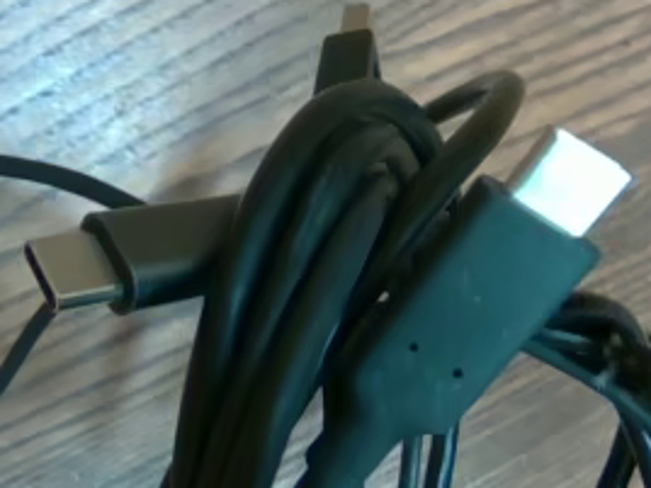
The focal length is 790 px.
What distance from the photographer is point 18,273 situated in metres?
0.194

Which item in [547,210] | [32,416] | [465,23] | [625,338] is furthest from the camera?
[465,23]

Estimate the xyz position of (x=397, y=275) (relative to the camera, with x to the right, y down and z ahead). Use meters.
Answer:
(0.007, 0.003, 0.078)

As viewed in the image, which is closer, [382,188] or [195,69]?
[382,188]

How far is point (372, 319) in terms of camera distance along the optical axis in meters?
0.076

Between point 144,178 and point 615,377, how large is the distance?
0.129 metres

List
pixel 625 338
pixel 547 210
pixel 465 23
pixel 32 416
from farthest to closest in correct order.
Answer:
1. pixel 465 23
2. pixel 32 416
3. pixel 625 338
4. pixel 547 210

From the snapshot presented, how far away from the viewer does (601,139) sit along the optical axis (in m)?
0.263

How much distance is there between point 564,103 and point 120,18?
13.7 cm

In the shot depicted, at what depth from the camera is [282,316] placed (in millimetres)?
80

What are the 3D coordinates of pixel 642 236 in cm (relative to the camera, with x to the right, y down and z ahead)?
(9.9, -0.2, 27.0)

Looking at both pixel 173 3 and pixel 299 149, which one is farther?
pixel 173 3

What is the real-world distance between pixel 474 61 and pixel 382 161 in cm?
16.8

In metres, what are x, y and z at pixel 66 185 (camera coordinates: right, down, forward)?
(-0.067, -0.015, 0.198)

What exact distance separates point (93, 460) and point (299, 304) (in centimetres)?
14.8

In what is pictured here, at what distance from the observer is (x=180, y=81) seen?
210 millimetres

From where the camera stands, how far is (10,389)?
0.637ft

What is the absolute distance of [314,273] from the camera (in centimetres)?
7.8

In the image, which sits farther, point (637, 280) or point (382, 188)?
point (637, 280)

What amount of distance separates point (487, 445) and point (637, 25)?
0.138 meters

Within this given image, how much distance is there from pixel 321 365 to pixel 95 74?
14.7 centimetres

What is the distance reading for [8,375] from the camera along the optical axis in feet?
0.633

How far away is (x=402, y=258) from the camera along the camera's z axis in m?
0.080
